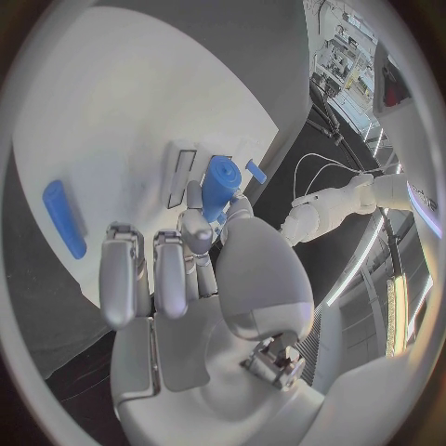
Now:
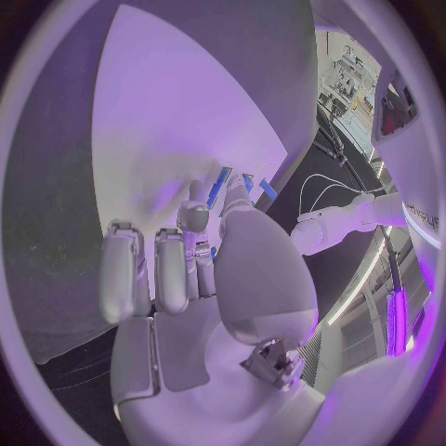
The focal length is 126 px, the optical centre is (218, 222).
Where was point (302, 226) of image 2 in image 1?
[297, 211]
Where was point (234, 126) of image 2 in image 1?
[198, 98]
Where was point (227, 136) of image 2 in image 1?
[189, 111]
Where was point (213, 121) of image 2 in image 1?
[162, 94]
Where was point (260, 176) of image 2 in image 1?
[247, 158]
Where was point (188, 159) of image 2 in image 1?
[136, 151]
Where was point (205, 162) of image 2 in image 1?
[163, 150]
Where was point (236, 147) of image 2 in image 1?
[206, 125]
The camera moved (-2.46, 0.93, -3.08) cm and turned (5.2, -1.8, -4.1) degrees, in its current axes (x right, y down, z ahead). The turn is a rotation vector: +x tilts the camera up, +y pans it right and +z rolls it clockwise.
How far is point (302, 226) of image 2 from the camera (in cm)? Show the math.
In image 1: (297, 211)
Lens distortion: too large to triangulate
Estimated depth ≈ 35.9 cm
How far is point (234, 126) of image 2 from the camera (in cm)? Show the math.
In image 1: (198, 98)
Lens distortion: too large to triangulate
Estimated depth ≈ 11.8 cm
